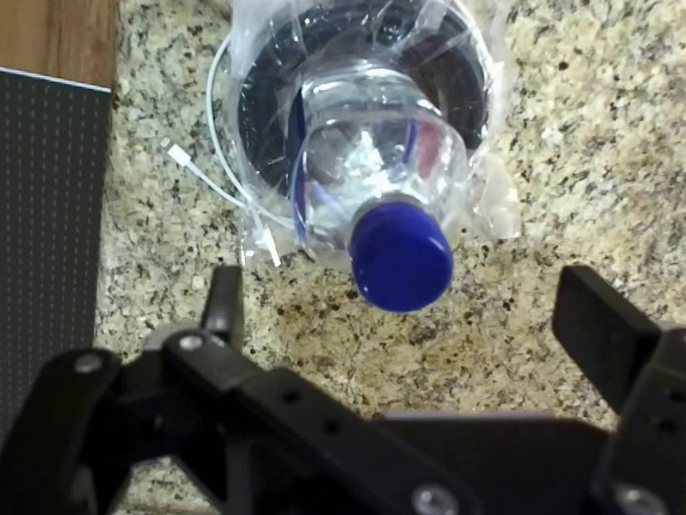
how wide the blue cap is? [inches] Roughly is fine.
About 1 inch
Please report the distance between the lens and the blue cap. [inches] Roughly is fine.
About 7 inches
